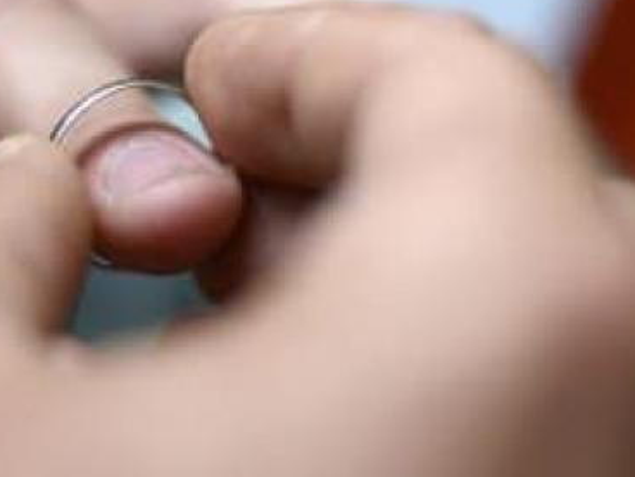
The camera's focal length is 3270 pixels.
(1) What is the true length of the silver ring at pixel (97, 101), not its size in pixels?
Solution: In real life, the silver ring at pixel (97, 101) is about 20 mm long.
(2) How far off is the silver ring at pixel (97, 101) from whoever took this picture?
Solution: The camera's distance to the silver ring at pixel (97, 101) comes out to 353 mm.
